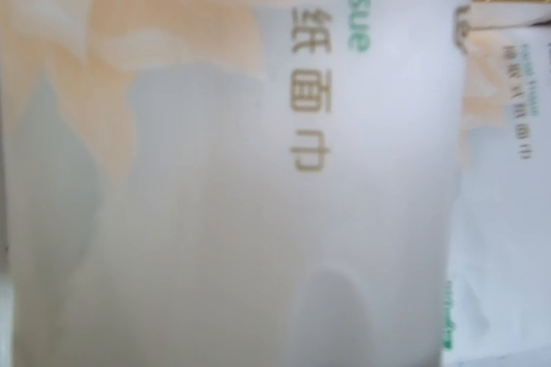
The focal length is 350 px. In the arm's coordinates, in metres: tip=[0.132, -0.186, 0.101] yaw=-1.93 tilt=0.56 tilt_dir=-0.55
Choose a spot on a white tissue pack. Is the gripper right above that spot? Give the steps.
White tissue pack: pixel (514, 306)
Going straight down, the gripper lands at: (203, 252)
Offset right in the image ≈ 0.126 m
Offset up in the image ≈ -0.010 m
Image right, in the arm's axes = (cos(yaw), sin(yaw)) = (cos(-1.93), sin(-1.93)) = (-0.352, -0.936)
Image up, in the arm's axes = (-sin(yaw), cos(yaw)) = (0.936, -0.352)
Move = offset right × image right + offset up × image up = 0.126 × (-0.352, -0.936) + (-0.010) × (0.936, -0.352) = (-0.054, -0.114) m
Goal = tip + move = (0.132, -0.186) + (-0.054, -0.114) = (0.078, -0.300) m
Length of the move = √((-0.054)² + (-0.114)²) = 0.126 m
Lined up (within 0.02 m)? 0.126 ≥ 0.02, so no
